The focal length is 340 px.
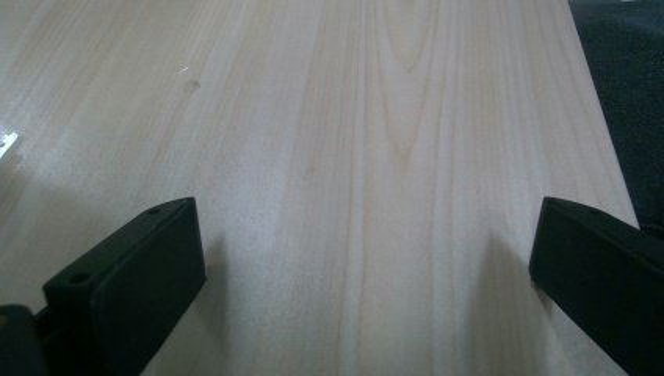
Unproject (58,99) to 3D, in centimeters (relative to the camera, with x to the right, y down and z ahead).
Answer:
(-10.1, -3.3, 12.5)

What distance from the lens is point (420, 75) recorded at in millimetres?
130

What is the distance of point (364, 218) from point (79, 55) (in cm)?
13.1

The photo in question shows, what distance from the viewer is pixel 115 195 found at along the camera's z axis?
10.7cm

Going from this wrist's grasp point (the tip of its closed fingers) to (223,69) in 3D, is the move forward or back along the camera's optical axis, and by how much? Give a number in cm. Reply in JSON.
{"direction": "forward", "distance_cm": 1.8}

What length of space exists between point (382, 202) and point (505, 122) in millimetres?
55

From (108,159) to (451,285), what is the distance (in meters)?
0.116

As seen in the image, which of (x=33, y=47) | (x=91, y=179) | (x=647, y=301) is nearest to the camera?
(x=647, y=301)

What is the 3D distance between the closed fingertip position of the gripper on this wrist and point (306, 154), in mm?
26

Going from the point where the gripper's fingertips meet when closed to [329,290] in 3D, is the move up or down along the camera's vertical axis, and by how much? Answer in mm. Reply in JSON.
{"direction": "down", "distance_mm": 21}

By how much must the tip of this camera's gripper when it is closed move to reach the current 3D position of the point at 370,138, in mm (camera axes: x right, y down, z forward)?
(3, -24, 3)

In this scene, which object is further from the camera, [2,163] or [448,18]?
[448,18]

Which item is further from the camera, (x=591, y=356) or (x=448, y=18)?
(x=448, y=18)

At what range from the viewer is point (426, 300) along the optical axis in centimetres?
9.3

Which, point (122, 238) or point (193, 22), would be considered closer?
point (122, 238)

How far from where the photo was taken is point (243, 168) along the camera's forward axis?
0.366ft

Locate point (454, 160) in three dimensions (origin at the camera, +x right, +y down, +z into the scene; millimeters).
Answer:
(41, -9, 113)

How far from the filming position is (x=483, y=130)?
0.118 metres

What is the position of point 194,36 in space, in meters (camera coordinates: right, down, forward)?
(-0.057, -0.063, 0.140)

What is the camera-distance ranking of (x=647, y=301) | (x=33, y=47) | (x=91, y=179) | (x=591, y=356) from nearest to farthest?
(x=647, y=301), (x=591, y=356), (x=91, y=179), (x=33, y=47)

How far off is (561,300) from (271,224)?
0.251ft

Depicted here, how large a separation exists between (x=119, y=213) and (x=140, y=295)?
0.055m

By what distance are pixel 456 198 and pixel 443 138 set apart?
0.023 m

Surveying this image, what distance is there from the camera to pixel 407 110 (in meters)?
0.122

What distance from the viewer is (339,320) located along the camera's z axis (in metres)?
0.090

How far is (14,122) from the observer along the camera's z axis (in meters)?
0.120

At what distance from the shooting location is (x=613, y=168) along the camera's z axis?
0.111 m
